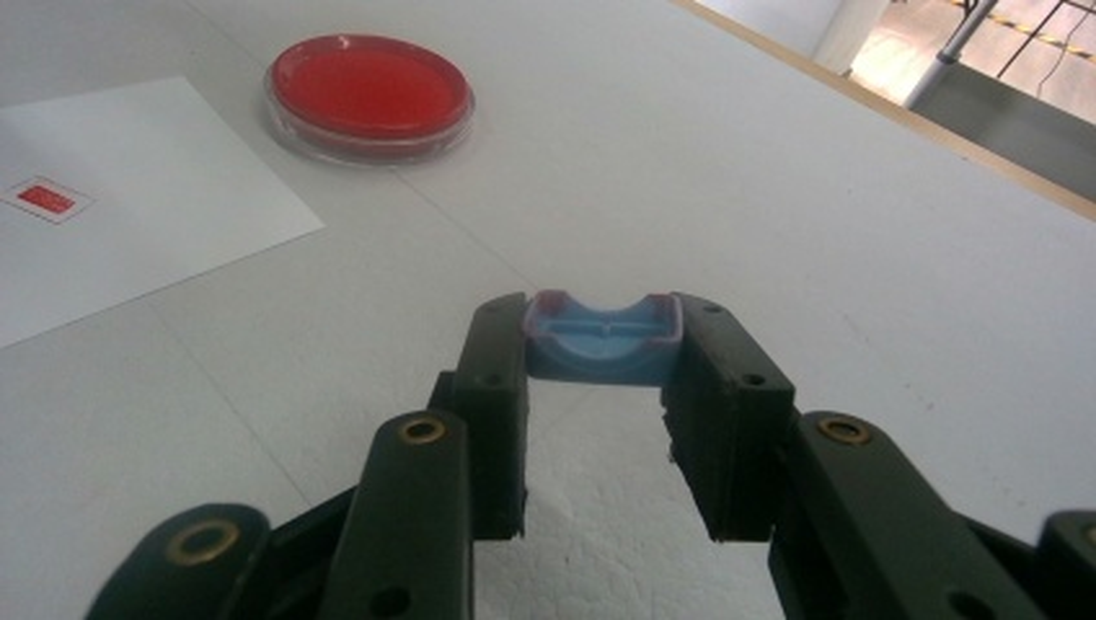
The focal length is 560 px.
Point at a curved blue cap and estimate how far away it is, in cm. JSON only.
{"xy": [603, 337], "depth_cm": 8.1}
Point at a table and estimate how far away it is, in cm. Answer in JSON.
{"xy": [776, 195], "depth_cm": 26.1}
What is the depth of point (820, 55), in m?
1.559
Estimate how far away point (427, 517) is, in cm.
5.0
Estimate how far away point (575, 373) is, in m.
0.080
